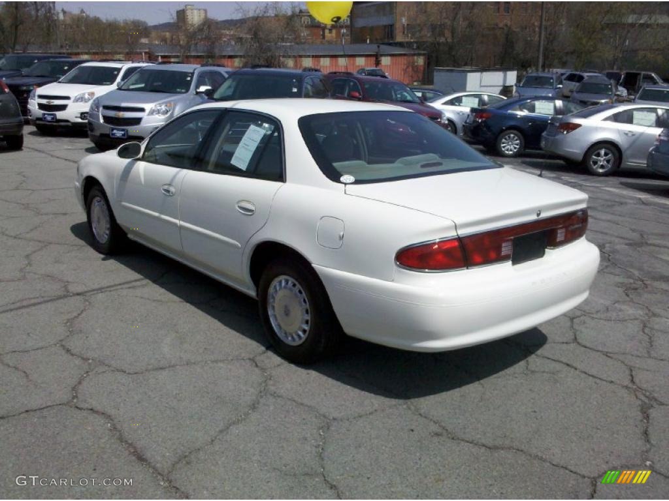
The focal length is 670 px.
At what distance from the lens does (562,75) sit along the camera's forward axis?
120 ft

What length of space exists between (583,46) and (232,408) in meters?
51.3

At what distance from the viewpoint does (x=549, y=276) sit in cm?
384

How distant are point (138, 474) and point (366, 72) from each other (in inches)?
1461

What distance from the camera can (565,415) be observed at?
3.66 metres

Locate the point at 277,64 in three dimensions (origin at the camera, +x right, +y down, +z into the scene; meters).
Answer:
(-3.02, -9.81, 35.56)

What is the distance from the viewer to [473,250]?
354cm

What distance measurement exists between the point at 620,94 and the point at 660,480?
102 feet

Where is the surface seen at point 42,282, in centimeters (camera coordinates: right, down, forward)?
(-241, 26, 557)

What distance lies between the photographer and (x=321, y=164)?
13.4ft

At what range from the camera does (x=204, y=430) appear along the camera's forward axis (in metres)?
3.41

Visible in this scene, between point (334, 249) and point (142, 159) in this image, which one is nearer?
point (334, 249)

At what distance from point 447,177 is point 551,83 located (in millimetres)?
27142

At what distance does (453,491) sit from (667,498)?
0.94 m

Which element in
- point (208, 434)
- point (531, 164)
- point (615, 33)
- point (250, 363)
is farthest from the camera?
point (615, 33)

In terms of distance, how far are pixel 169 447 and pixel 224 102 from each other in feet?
9.08

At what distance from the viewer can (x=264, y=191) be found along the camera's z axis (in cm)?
423

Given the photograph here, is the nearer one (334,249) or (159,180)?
(334,249)

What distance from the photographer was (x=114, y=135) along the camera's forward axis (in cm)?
1195

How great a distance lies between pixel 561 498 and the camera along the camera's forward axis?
2959 mm

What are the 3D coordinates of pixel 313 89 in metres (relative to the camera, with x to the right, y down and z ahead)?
(-0.39, -2.97, 12.44)

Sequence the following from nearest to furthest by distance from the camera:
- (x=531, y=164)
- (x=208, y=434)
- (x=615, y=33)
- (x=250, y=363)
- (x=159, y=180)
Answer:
(x=208, y=434), (x=250, y=363), (x=159, y=180), (x=531, y=164), (x=615, y=33)

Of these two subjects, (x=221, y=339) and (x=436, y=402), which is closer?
(x=436, y=402)
